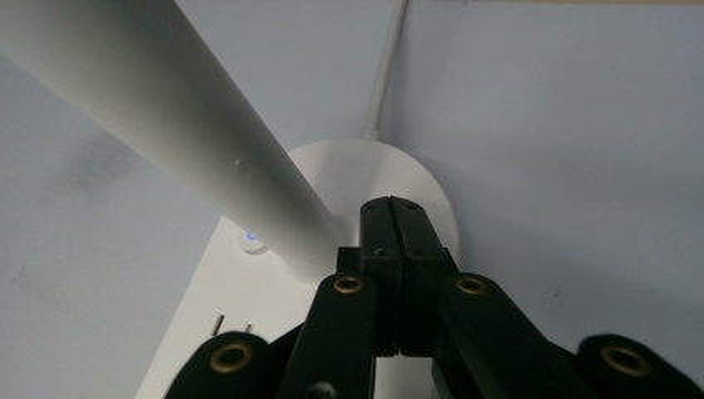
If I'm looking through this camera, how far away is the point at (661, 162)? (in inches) about 5.6 in
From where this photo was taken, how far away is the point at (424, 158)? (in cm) about 17.3 cm
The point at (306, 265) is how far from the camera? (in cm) about 9.9 cm
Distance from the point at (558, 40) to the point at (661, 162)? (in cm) about 7.8 cm
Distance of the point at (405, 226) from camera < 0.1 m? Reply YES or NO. YES
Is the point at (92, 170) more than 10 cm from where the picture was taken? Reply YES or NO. YES
